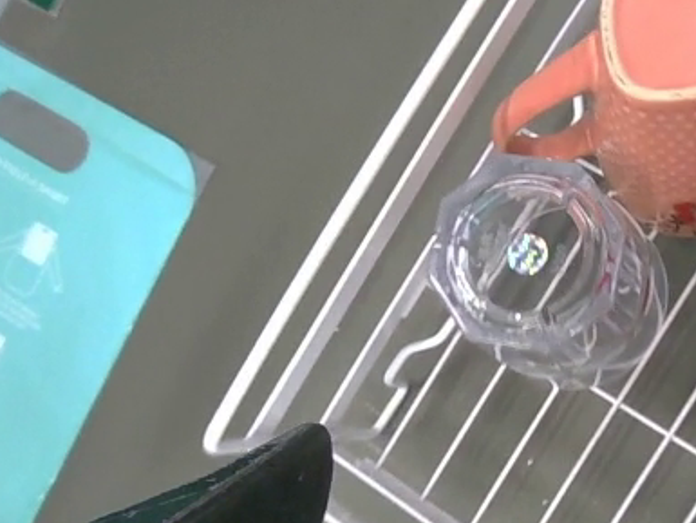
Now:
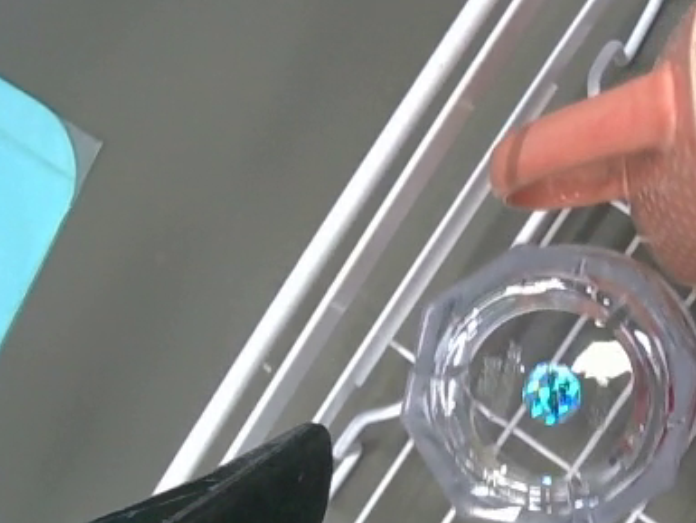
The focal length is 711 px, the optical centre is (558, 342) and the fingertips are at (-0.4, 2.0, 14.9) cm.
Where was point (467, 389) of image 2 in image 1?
[471, 255]
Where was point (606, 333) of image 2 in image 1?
[562, 211]
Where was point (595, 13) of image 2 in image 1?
[569, 33]
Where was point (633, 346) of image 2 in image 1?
[579, 216]
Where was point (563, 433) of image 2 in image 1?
[534, 281]
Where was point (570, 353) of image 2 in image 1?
[538, 227]
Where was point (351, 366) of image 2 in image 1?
[396, 300]
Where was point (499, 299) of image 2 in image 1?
[490, 192]
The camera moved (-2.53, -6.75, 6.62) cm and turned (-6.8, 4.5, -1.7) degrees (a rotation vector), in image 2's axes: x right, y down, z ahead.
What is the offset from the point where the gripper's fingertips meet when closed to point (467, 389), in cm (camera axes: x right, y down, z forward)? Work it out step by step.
Match in image 1: (471, 255)
Lens distortion: small
Without the rotation = (471, 255) rotated by (6.8, -4.5, 1.7) degrees = (415, 162)
Parallax in y = 162 - 389 = -227 px
Pixels from centre = 162 - 342 = -180 px
Depth = (focal length * move down - pixels from centre * move ahead) / parallax = (711 * (-6.75) - (-180) * 6.62) / (-227) = (-4799.25 - (-1191.6)) / (-227) = -3607.65 / (-227) = 15.9 cm
Right of the camera = (x - centre x) * depth / focal length = (467 - 558) * 15.9 / 711 = -2.0 cm
Down from the camera = (y - centre y) * depth / focal length = (389 - 342) * 15.9 / 711 = 1.1 cm
From the fingertips = (right, down, depth) - fingertips = (-2.0, 1.1, 15.9) - (-0.4, 2.0, 14.9) = (-1.6, -0.9, 1.0) cm
Would the fingertips close on that exact spot? maybe
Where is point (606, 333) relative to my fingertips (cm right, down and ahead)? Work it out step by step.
Match in image 1: (562, 211)
Lens distortion: small
Without the rotation = (562, 211) rotated by (6.8, -4.5, 1.7) degrees = (511, 120)
Parallax in y = 120 - 333 = -213 px
Pixels from centre = 120 - 342 = -222 px
Depth = (focal length * move down - pixels from centre * move ahead) / parallax = (711 * (-6.75) - (-222) * 6.62) / (-213) = (-4799.25 - (-1469.64)) / (-213) = -3329.61 / (-213) = 15.6 cm
Right of the camera = (x - centre x) * depth / focal length = (606 - 558) * 15.6 / 711 = 1.1 cm
Down from the camera = (y - centre y) * depth / focal length = (333 - 342) * 15.6 / 711 = -0.2 cm
From the fingertips = (right, down, depth) - fingertips = (1.1, -0.2, 15.6) - (-0.4, 2.0, 14.9) = (1.5, -2.2, 0.7) cm
Would the fingertips close on that exact spot? no
